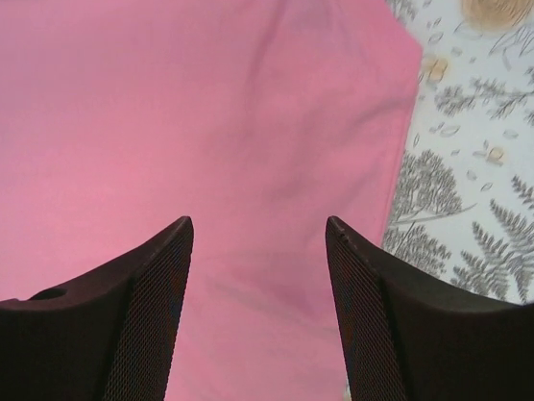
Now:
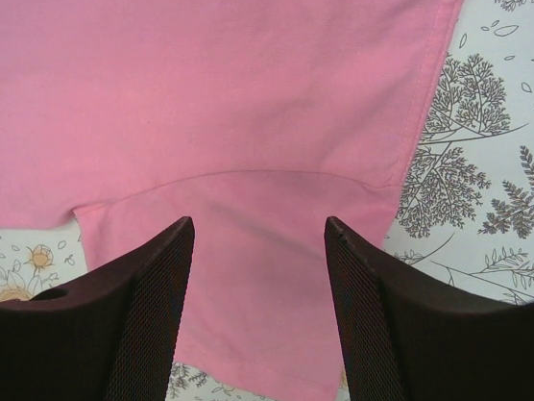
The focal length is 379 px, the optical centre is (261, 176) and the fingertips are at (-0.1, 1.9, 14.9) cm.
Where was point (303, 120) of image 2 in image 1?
[288, 210]
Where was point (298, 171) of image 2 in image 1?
[287, 252]
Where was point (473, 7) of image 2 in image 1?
[422, 114]
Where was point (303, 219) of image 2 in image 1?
[293, 293]
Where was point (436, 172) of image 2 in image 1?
[404, 247]
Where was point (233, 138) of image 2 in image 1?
[230, 227]
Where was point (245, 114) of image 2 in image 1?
[239, 207]
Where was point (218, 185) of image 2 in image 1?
[218, 266]
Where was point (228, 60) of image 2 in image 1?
[221, 162]
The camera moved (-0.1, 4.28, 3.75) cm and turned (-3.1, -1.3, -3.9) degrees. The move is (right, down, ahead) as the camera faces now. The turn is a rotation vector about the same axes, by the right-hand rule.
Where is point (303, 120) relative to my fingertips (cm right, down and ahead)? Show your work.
Match in image 1: (288, 210)
Lens distortion: small
Without the rotation = (288, 210) rotated by (3.1, 1.3, 3.9) degrees = (295, 192)
Parallax in y = 192 − 120 = 72 px
Pixels from centre = 192 − 176 = 16 px
Depth = (focal length × move down − pixels from centre × move ahead) / parallax = (379 × 4.28 − 16 × 3.75) / 72 = (1622.12 − 60) / 72 = 1562.12 / 72 = 21.7 cm
Right of the camera = (x − centre x) × depth / focal length = (303 − 261) × 21.7 / 379 = 2.4 cm
Down from the camera = (y − centre y) × depth / focal length = (120 − 176) × 21.7 / 379 = -3.2 cm
From the fingertips = (right, down, depth) − fingertips = (2.4, -3.2, 21.7) − (-0.1, 1.9, 14.9) = (2.5, -5.1, 6.8) cm
If I closed now, would that point be between the fingertips? no
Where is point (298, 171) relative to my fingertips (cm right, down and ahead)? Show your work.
Match in image 1: (287, 252)
Lens distortion: small
Without the rotation = (287, 252) rotated by (3.1, 1.3, 3.9) degrees = (291, 233)
Parallax in y = 233 − 171 = 62 px
Pixels from centre = 233 − 176 = 57 px
Depth = (focal length × move down − pixels from centre × move ahead) / parallax = (379 × 4.28 − 57 × 3.75) / 62 = (1622.12 − 213.75) / 62 = 1408.37 / 62 = 22.7 cm
Right of the camera = (x − centre x) × depth / focal length = (298 − 261) × 22.7 / 379 = 2.2 cm
Down from the camera = (y − centre y) × depth / focal length = (171 − 176) × 22.7 / 379 = -0.3 cm
From the fingertips = (right, down, depth) − fingertips = (2.2, -0.3, 22.7) − (-0.1, 1.9, 14.9) = (2.3, -2.2, 7.8) cm
If I closed now, would that point be between the fingertips? no
